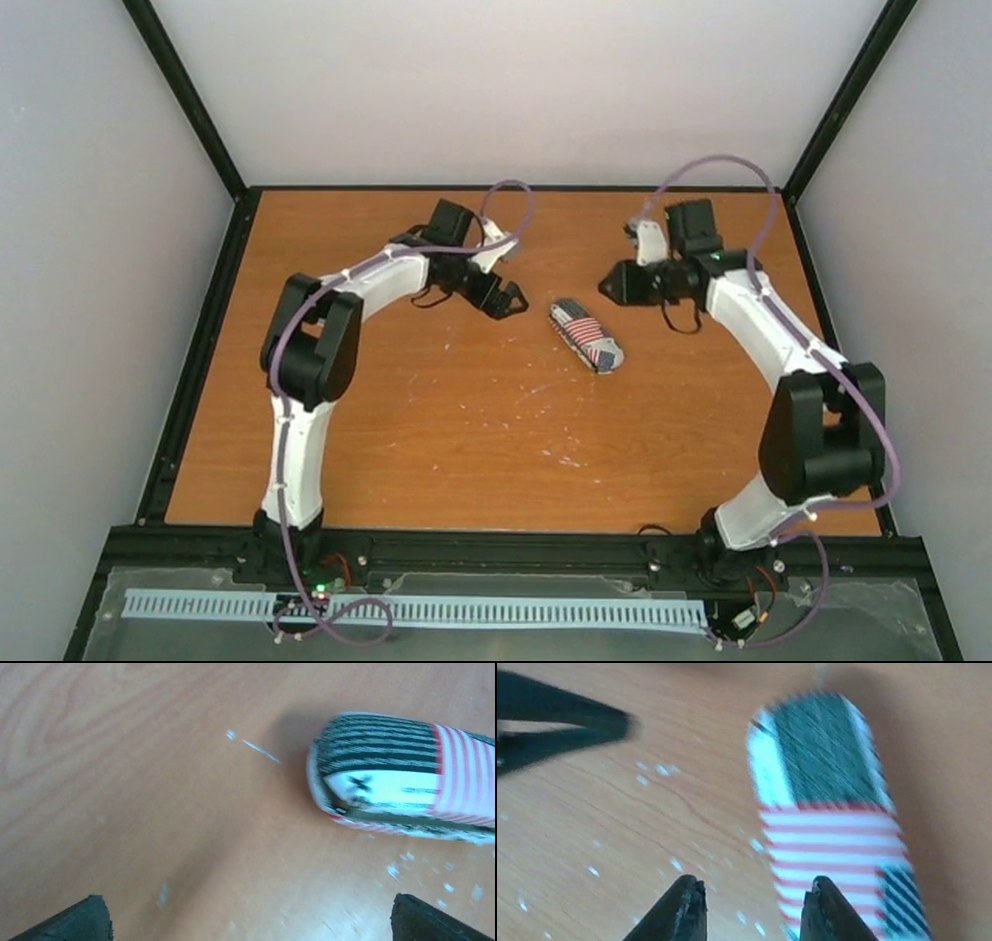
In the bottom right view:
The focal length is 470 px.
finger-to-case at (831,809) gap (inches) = 4.4
